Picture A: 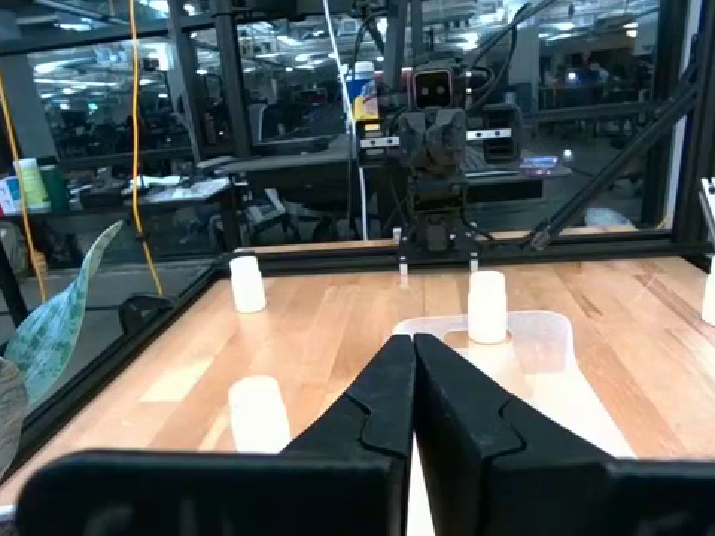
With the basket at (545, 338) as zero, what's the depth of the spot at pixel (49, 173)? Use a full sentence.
The offset in depth of the spot at pixel (49, 173) relative to the basket at (545, 338) is 155.9 cm.
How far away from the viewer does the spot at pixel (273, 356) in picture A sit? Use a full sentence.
The distance from the camera to the spot at pixel (273, 356) in picture A is 54.0 cm.
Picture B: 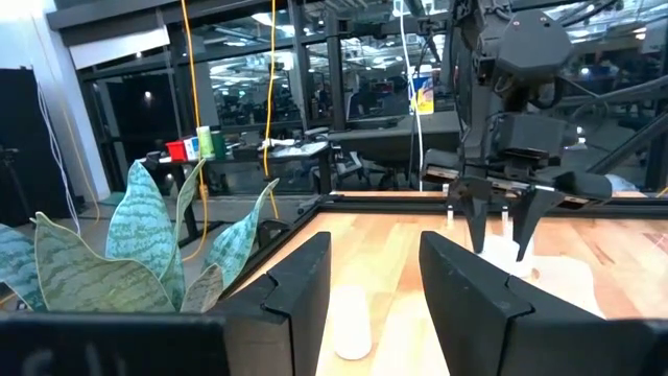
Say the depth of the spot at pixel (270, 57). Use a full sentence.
The camera's distance to the spot at pixel (270, 57) comes out to 342.5 cm.
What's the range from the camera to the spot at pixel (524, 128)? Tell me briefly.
The spot at pixel (524, 128) sits 33.6 cm from the camera.
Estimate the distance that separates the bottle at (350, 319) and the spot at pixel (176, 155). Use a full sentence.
The bottle at (350, 319) and the spot at pixel (176, 155) sit about 226.5 cm from each other.
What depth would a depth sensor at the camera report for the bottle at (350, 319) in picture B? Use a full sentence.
The bottle at (350, 319) in picture B sits 35.9 cm from the camera.
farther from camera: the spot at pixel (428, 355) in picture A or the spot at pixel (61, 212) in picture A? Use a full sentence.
Of the spot at pixel (428, 355) in picture A and the spot at pixel (61, 212) in picture A, the one with the larger depth is the spot at pixel (61, 212) in picture A.
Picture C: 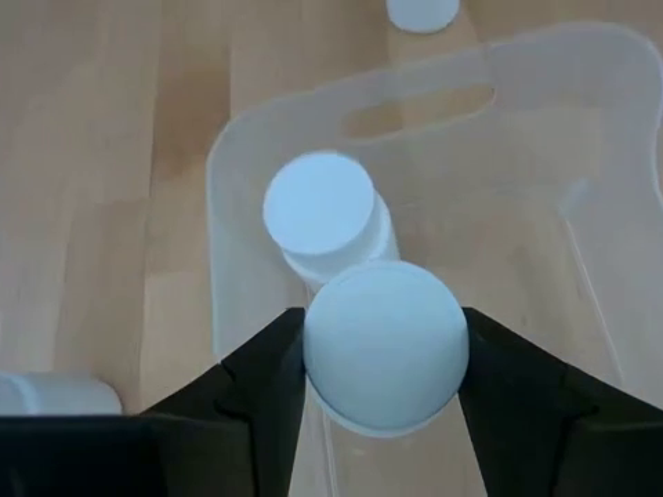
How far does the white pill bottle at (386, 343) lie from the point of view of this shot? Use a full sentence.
By my estimate, the white pill bottle at (386, 343) is 8.9 cm from the camera.
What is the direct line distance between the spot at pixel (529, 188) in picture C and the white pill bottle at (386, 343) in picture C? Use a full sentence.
The segment joining the spot at pixel (529, 188) in picture C and the white pill bottle at (386, 343) in picture C has a length of 15.1 cm.
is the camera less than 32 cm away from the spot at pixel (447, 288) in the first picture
no
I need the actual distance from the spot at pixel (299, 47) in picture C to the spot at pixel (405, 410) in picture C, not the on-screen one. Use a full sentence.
Between the spot at pixel (299, 47) in picture C and the spot at pixel (405, 410) in picture C, the distance is 22.0 cm.
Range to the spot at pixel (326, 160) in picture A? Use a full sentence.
Relative to the camera, the spot at pixel (326, 160) in picture A sits at a depth of 109.0 cm.
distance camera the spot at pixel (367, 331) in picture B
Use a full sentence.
The spot at pixel (367, 331) in picture B is at a depth of 36.9 cm.
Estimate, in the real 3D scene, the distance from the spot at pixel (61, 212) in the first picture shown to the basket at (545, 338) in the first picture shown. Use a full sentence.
The distance separating the spot at pixel (61, 212) in the first picture shown and the basket at (545, 338) in the first picture shown is roughly 214.0 cm.
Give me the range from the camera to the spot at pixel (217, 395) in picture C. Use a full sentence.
The camera sees the spot at pixel (217, 395) in picture C at a depth of 6.5 cm.
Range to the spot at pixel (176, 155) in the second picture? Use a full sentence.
The camera sees the spot at pixel (176, 155) in the second picture at a depth of 229.8 cm.
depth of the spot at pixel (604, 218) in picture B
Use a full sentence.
The estimated depth of the spot at pixel (604, 218) in picture B from the camera is 63.7 cm.
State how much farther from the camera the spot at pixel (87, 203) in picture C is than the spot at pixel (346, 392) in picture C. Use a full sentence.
The spot at pixel (87, 203) in picture C sits deeper in the scene than the spot at pixel (346, 392) in picture C, by 15.1 cm.
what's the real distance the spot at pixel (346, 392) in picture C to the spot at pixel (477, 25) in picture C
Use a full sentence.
Measured in 3D, the distance from the spot at pixel (346, 392) in picture C to the spot at pixel (477, 25) in picture C is 21.4 cm.
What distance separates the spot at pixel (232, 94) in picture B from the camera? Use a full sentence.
The depth of the spot at pixel (232, 94) in picture B is 361.5 cm.
